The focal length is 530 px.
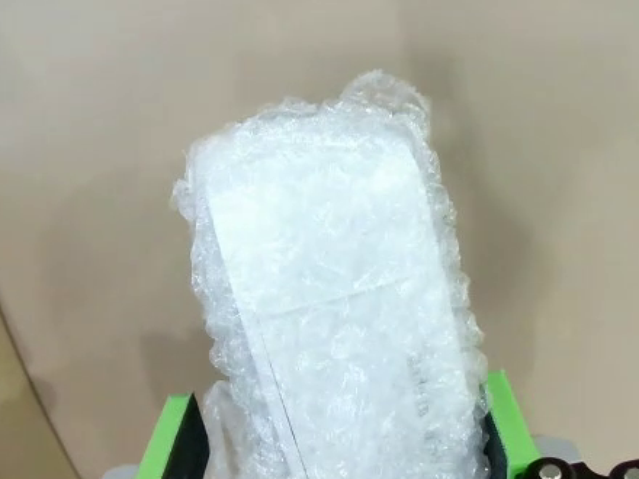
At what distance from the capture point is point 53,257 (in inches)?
7.81

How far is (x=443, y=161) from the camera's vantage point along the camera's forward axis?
185 millimetres

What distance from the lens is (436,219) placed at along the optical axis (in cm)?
11.6

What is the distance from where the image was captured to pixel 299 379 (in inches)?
4.48

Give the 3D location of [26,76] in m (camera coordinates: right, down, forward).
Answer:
(-0.121, -0.068, 0.189)

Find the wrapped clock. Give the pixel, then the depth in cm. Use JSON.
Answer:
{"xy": [326, 331], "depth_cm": 11.3}

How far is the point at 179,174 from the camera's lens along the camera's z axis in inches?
7.52

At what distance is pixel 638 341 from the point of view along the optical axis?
190 mm

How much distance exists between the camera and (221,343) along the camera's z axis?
0.116 m

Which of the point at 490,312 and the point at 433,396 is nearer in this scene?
the point at 433,396

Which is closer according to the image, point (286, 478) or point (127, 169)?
point (286, 478)

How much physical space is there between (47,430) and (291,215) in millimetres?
173

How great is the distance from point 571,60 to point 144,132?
164 millimetres

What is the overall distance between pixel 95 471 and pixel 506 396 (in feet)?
0.612

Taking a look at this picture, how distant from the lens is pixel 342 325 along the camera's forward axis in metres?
0.113

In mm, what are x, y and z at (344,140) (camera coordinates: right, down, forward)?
(5, -21, 113)

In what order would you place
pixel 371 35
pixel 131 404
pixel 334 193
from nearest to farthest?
1. pixel 334 193
2. pixel 371 35
3. pixel 131 404

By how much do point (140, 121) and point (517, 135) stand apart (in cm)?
14.1
